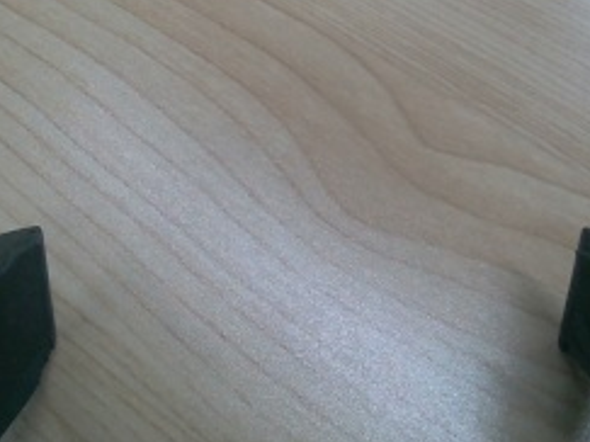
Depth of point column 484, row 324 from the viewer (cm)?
10.1 cm

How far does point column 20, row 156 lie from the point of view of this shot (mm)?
111 mm

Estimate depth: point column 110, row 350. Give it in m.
0.095 m

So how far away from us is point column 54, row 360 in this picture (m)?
0.094 m

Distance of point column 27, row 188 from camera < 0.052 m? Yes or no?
no

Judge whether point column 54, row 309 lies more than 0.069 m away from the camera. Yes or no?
yes

